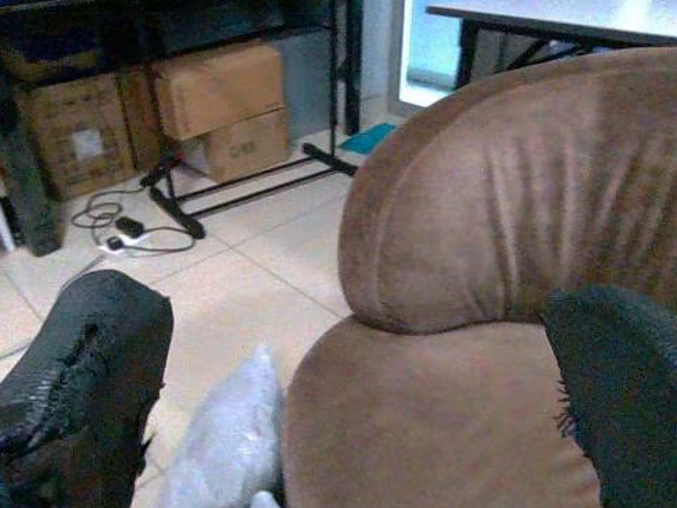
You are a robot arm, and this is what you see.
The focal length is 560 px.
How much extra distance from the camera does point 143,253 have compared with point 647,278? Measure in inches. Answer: 36.5
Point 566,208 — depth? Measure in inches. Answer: 29.2
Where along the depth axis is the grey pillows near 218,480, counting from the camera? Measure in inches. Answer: 24.7
